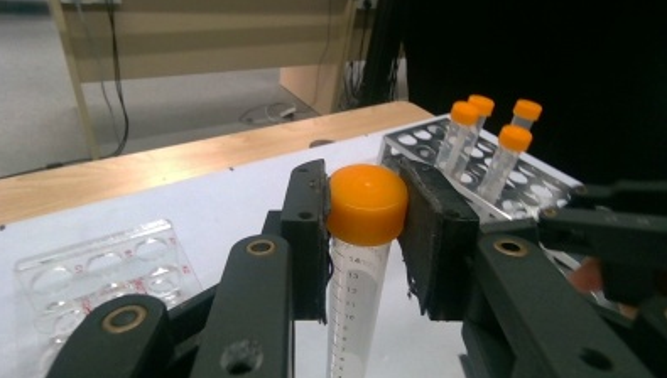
Prompt: Tell me whether point 524,265 is closer to the camera than point 191,48.
Response: Yes.

Prompt: I'm trying to tell which is farther from the camera, point 260,95 or point 421,351.
Response: Point 260,95.

Prompt: Which is at a greater distance from the camera, point 434,10 or point 573,120?
Response: Point 434,10.

Prompt: How far is point 43,137 from where the picture was taken?
Response: ~1.56 metres.

Prompt: Point 524,265 is how far from point 260,95?
Response: ~2.31 metres.

